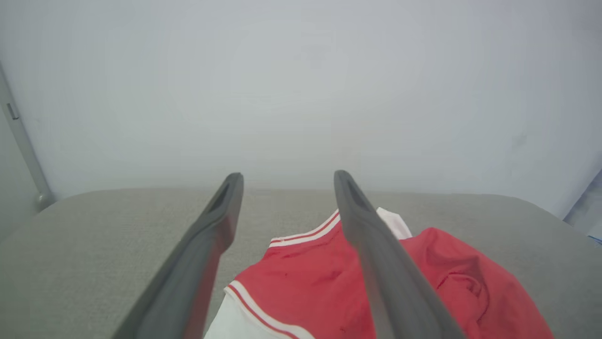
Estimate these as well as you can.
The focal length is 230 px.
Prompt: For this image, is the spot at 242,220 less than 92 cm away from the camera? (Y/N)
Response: Y

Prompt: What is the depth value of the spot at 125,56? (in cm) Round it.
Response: 48 cm

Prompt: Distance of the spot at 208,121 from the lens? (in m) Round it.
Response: 0.56 m

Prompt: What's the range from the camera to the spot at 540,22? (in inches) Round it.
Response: 23 in

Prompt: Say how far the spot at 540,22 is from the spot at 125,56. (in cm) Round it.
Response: 103 cm

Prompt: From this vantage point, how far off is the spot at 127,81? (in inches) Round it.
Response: 20 in

